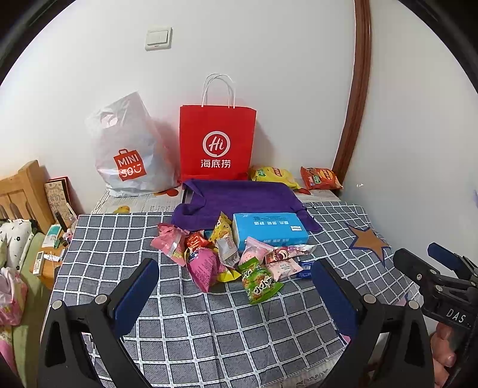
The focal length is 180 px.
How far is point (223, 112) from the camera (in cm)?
48.8
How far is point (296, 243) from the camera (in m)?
0.38
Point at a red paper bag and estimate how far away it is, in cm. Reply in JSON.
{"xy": [217, 143], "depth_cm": 54.1}
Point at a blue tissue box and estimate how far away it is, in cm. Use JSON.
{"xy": [269, 230], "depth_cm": 37.5}
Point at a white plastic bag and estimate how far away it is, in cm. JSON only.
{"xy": [128, 149], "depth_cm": 44.0}
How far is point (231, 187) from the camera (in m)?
0.60
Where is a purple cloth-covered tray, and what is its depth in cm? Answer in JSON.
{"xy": [239, 197], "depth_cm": 57.7}
